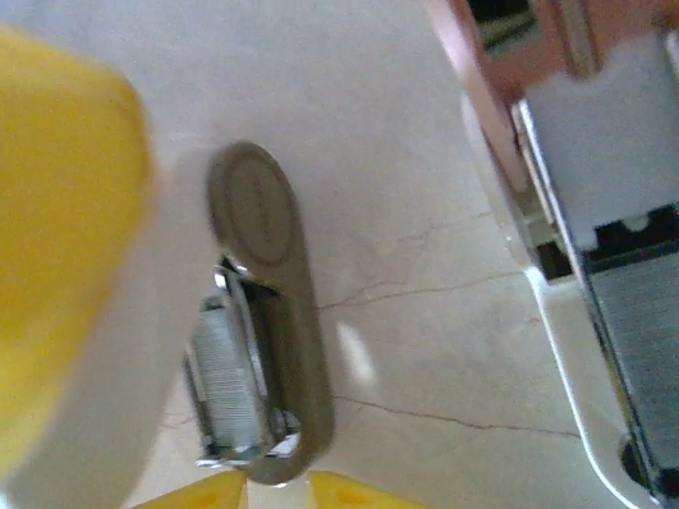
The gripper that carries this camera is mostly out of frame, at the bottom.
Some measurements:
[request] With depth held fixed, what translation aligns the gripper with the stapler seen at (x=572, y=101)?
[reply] Jog 33 millimetres to the right and 69 millimetres up.
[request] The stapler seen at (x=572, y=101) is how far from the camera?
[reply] Looks like 56 millimetres.
